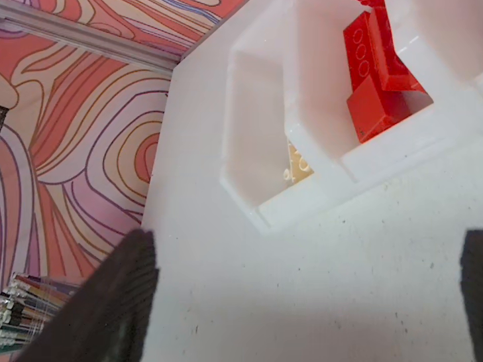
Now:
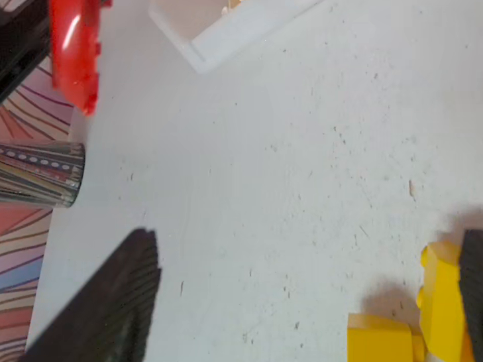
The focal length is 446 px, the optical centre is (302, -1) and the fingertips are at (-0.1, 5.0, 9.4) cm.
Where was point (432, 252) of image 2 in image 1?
out of view
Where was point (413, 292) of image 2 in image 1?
out of view
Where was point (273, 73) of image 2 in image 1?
[335, 244]
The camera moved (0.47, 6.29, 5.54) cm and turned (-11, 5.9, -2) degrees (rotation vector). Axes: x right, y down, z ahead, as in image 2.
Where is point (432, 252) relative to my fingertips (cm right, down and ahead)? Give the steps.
Match in image 1: out of view, so can't triangulate
Depth by eye ≈ 18.8 cm
Right of the camera ≈ 5.6 cm
Down from the camera ≈ 10.0 cm
Offset = (right, down, depth) − fingertips = (5.6, 10.0, 18.8) − (-0.1, 5.0, 9.4) = (5.7, 5.0, 9.4) cm
Between the fingers? no
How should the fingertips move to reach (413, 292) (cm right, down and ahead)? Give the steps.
Match in image 1: out of view, so can't triangulate
Depth by eye ≈ 21.5 cm
Right of the camera ≈ 5.4 cm
Down from the camera ≈ 13.2 cm
Offset = (right, down, depth) − fingertips = (5.4, 13.2, 21.5) − (-0.1, 5.0, 9.4) = (5.5, 8.2, 12.1) cm
Between the fingers? no
